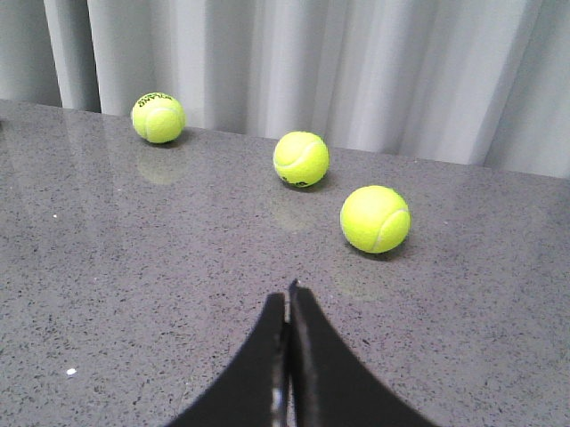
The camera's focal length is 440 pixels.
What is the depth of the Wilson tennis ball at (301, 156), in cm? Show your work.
Physical span ≈ 6.5 cm
Edge pixels: (301, 132), (301, 187)
Apparent span = 187 − 132 = 55 px
Distance = focal length × physical span / apparent span = 440 × 6.5 / 55 = 52.0 cm
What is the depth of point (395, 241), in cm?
41.6
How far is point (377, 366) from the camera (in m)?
0.324
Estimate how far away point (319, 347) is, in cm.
8.4
